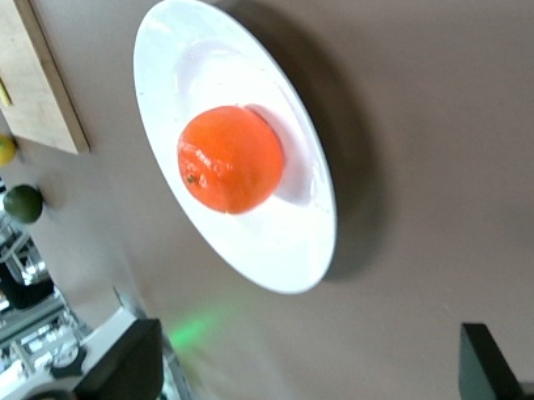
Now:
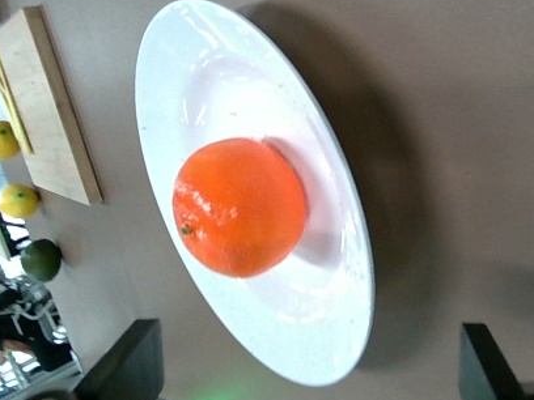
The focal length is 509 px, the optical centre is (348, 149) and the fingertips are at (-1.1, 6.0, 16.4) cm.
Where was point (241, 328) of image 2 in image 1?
[231, 253]
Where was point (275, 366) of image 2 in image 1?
[260, 281]
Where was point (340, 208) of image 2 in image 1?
[310, 161]
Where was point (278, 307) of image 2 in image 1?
[262, 236]
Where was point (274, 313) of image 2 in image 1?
[259, 240]
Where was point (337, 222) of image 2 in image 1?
[307, 171]
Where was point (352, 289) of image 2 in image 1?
[320, 220]
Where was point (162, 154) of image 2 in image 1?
[157, 115]
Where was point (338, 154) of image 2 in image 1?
[307, 122]
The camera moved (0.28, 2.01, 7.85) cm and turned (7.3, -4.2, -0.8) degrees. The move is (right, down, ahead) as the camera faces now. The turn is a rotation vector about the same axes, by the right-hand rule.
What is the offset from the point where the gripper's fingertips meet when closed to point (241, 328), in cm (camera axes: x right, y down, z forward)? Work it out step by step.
In image 1: (231, 253)
Lens distortion: small
Corrected for the turn = (231, 253) rotated by (-7.3, 4.2, 0.8) degrees = (264, 319)
Shift in x = 264 - 241 = 23 px
Pixels from centre = 264 - 348 = -84 px
Depth = (focal length * move right - pixels from centre * move ahead) / shift = (509 * 0.28 - (-84) * 7.85) / 23 = (142.52 - (-659.4)) / 23 = 801.92 / 23 = 34.9 cm
Right of the camera = (x - centre x) * depth / focal length = (241 - 348) * 34.9 / 509 = -7.3 cm
Down from the camera = (y - centre y) * depth / focal length = (328 - 149) * 34.9 / 509 = 12.3 cm
Offset = (right, down, depth) - fingertips = (-7.3, 12.3, 34.9) - (-1.1, 6.0, 16.4) = (-6.2, 6.3, 18.5) cm
Between the fingers? no
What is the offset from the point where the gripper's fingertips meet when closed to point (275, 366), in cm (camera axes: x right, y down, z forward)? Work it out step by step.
In image 1: (260, 281)
Lens distortion: small
Corrected for the turn = (260, 281) rotated by (-7.3, 4.2, 0.8) degrees = (293, 350)
Shift in x = 293 - 275 = 18 px
Pixels from centre = 293 - 348 = -55 px
Depth = (focal length * move right - pixels from centre * move ahead) / shift = (509 * 0.28 - (-55) * 7.85) / 18 = (142.52 - (-431.75)) / 18 = 574.27 / 18 = 31.9 cm
Right of the camera = (x - centre x) * depth / focal length = (275 - 348) * 31.9 / 509 = -4.6 cm
Down from the camera = (y - centre y) * depth / focal length = (366 - 149) * 31.9 / 509 = 13.6 cm
Offset = (right, down, depth) - fingertips = (-4.6, 13.6, 31.9) - (-1.1, 6.0, 16.4) = (-3.5, 7.6, 15.5) cm
Between the fingers? no
